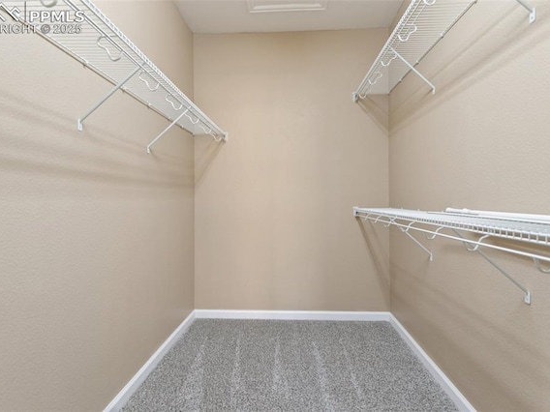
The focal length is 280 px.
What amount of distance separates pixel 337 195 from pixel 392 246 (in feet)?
1.97

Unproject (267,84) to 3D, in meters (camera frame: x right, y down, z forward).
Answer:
(-0.06, -1.04, 2.37)

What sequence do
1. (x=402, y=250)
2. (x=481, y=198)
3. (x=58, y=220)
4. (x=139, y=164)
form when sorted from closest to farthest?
(x=58, y=220) < (x=481, y=198) < (x=139, y=164) < (x=402, y=250)

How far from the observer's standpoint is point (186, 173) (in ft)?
7.33

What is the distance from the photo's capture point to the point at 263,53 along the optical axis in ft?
7.78

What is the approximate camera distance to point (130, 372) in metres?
1.42

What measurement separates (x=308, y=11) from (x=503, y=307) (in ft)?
7.30

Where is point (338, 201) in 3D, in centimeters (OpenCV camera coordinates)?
(54, -4, 236)

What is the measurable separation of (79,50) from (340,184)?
6.19 ft

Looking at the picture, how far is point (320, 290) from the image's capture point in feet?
7.70

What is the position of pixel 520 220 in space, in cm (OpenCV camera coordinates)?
(69, 4, 79)

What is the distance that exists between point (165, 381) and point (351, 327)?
1.38 metres

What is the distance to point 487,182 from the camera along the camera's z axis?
1.13 m

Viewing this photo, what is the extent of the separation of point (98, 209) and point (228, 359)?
1194 millimetres

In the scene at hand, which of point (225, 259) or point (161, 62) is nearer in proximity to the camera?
point (161, 62)

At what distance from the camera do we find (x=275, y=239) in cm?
237

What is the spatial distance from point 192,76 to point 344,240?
6.27ft

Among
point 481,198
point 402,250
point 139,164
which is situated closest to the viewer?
point 481,198

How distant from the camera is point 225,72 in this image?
240 cm

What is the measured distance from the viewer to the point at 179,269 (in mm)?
2088

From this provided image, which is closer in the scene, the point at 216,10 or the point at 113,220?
the point at 113,220

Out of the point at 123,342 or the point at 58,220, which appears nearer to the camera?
the point at 58,220

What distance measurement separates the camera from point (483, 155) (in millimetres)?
1159
